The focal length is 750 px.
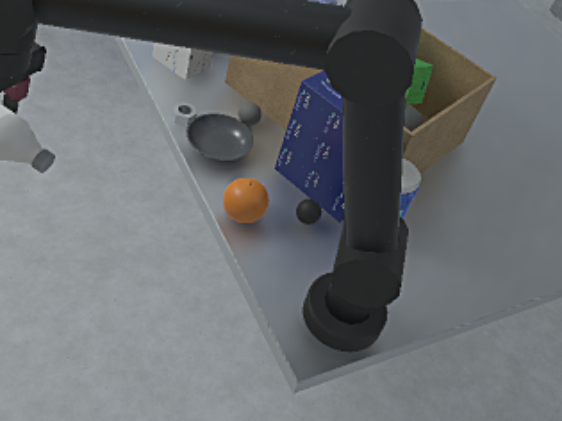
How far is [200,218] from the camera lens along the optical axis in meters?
2.272

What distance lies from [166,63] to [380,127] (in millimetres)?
720

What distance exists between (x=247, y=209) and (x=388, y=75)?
46.4 centimetres

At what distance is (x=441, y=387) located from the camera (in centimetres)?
205.2

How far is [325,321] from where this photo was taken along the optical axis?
3.579ft

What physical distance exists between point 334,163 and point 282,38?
0.449 meters

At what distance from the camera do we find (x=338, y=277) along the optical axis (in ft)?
3.311

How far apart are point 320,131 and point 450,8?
2.874 feet

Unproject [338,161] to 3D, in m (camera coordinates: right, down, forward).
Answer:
(0.093, -0.080, 1.215)

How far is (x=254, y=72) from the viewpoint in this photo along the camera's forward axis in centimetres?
139.8

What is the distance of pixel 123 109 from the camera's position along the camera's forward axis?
2.518m

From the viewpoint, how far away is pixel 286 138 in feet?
4.185

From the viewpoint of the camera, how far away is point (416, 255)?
4.158 ft

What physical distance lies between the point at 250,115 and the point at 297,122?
0.153m

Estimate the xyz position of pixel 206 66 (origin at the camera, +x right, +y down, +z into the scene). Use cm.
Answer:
(-14.7, -28.3, 147.5)

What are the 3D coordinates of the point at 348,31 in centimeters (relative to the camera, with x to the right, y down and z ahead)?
(6.9, -18.4, 75.5)

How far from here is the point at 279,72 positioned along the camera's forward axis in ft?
4.440
